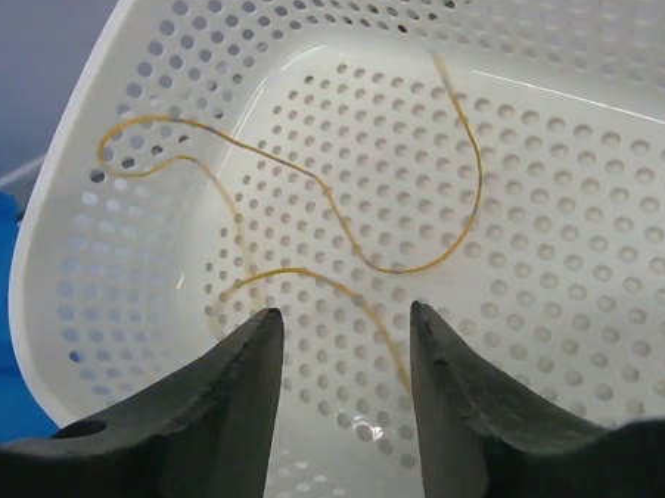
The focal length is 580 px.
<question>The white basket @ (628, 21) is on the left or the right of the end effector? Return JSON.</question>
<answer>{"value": "right"}</answer>
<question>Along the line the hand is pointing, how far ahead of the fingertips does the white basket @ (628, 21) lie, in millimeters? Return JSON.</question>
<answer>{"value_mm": 109}</answer>
